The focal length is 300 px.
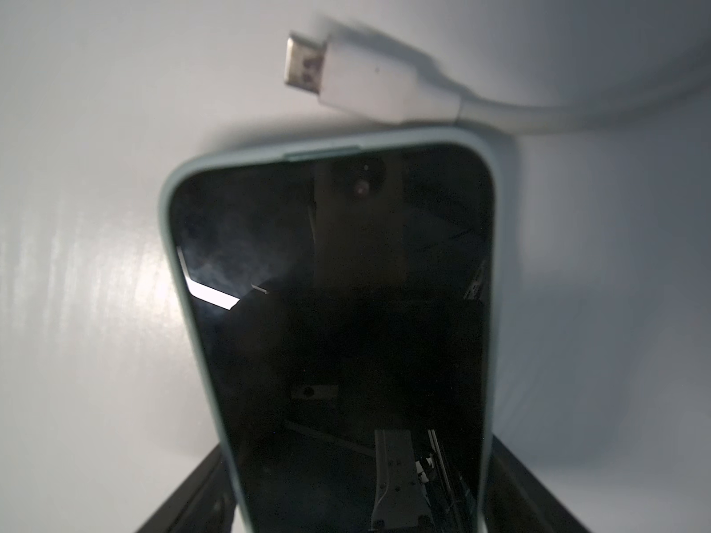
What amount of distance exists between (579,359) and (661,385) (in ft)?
0.089

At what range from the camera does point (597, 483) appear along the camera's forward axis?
9.9cm

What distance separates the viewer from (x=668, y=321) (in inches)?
3.27

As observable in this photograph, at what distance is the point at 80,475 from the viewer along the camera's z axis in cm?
9.4

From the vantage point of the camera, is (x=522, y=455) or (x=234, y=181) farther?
(x=522, y=455)

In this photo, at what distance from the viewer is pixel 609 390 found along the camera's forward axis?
89mm

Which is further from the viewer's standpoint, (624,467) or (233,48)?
(624,467)

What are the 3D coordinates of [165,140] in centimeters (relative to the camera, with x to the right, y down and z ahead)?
(-4.3, -2.6, 6.7)

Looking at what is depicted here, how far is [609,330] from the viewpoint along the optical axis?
84 millimetres

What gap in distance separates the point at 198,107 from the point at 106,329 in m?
0.061

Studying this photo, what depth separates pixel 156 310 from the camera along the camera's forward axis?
7.9 centimetres

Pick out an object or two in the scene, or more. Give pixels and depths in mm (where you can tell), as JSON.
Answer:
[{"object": "white charging plug", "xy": [348, 78], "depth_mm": 62}, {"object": "grey-green cased phone", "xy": [333, 324]}, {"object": "white desk", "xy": [57, 185], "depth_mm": 69}]

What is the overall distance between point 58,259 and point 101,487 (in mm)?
74

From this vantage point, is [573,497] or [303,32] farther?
[573,497]

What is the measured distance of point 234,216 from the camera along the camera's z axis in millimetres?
65

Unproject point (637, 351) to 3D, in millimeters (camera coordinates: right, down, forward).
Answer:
(80, 23, 86)

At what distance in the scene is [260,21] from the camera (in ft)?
0.203

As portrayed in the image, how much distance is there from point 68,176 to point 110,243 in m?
0.016
